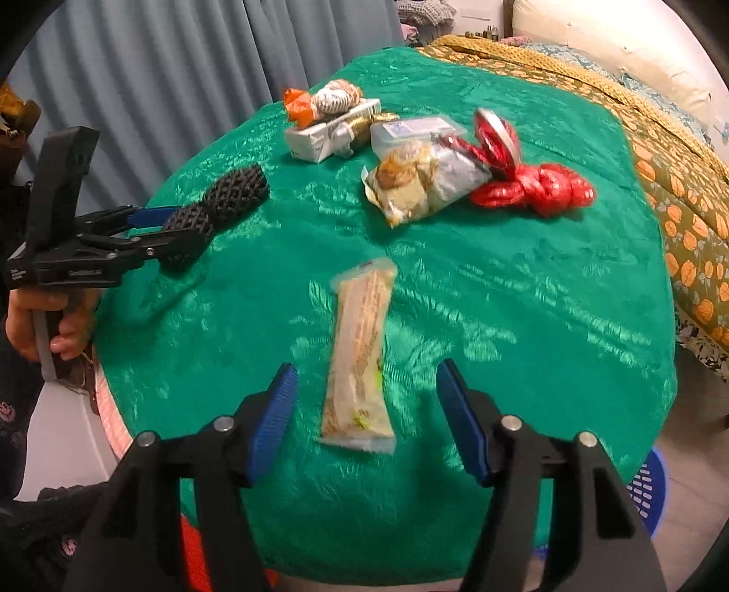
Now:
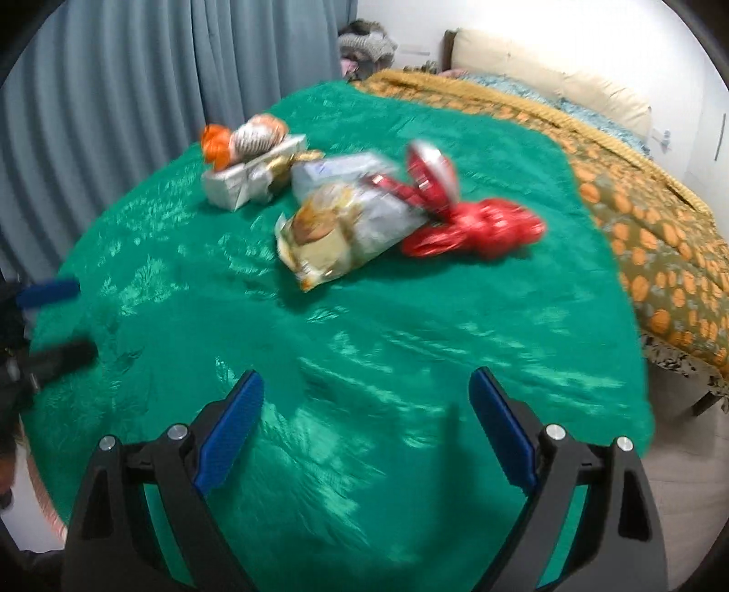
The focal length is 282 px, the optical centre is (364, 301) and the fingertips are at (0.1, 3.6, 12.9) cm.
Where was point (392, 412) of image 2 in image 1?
[459, 328]
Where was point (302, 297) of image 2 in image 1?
[386, 233]
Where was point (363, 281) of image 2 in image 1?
[438, 223]
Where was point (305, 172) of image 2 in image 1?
[384, 131]
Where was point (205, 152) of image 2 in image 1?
[288, 112]
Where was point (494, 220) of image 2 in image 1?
[550, 182]
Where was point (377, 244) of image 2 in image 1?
[450, 194]
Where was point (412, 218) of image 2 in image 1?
[480, 174]
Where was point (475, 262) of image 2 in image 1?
[533, 216]
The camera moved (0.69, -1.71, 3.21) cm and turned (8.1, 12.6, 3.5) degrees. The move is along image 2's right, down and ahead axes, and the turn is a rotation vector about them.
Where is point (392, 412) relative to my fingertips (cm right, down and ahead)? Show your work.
In image 1: (459, 328)
Lens distortion: too large to triangulate
Estimated depth ≈ 12.2 cm
Right of the camera ≈ 1.3 cm
Down from the camera ≈ 5.2 cm
From the fingertips = (right, down, depth) - fingertips = (1.3, 5.2, 12.2) - (0.1, 3.6, 12.9) = (1.2, 1.6, -0.7) cm
Between the fingers? maybe
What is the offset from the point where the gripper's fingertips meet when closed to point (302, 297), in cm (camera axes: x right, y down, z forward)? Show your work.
In image 1: (386, 233)
Lens distortion: too large to triangulate
Estimated depth ≈ 16.7 cm
Right of the camera = (x - centre x) * depth / focal length = (302 - 364) * 16.7 / 282 = -3.7 cm
Down from the camera = (y - centre y) * depth / focal length = (297 - 301) * 16.7 / 282 = -0.2 cm
From the fingertips = (right, down, depth) - fingertips = (-3.7, -0.2, 16.7) - (0.1, 3.6, 12.9) = (-3.8, -3.8, 3.8) cm
Between the fingers? no
